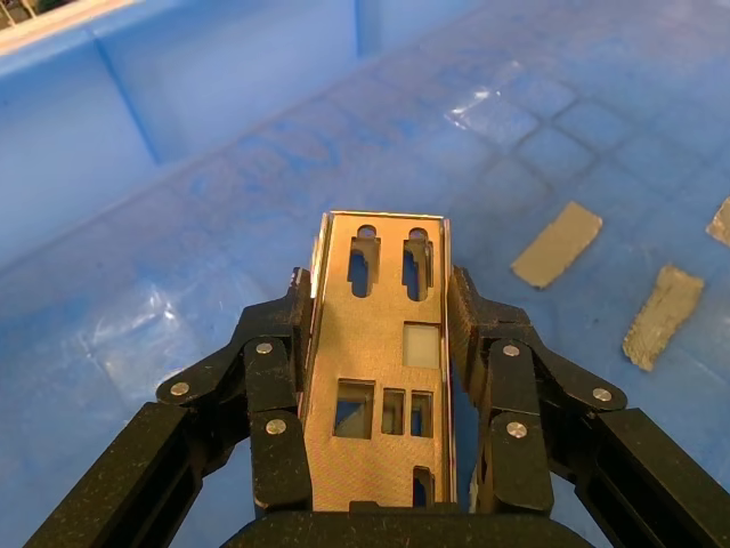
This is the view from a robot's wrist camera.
Q: Judge whether the point at (118, 174) lies more than 10 centimetres away from the camera.
1) Yes
2) No
A: 1)
Q: Find the distance between the point at (144, 35) and the point at (665, 260).
1) 14.5 centimetres
2) 30.3 centimetres
A: 2)
Q: Which is farther away in this picture, the point at (188, 110) or the point at (665, 260)?
1) the point at (188, 110)
2) the point at (665, 260)
A: 1)
Q: Calculate the distance from the point at (148, 81) to the point at (146, 226).
1) 14.4 centimetres
2) 5.0 centimetres
3) 24.3 centimetres
4) 8.5 centimetres
A: 4)
Q: Give me the depth of the point at (146, 226).
1) 14.6 centimetres
2) 7.1 centimetres
3) 3.5 centimetres
4) 29.9 centimetres
A: 4)
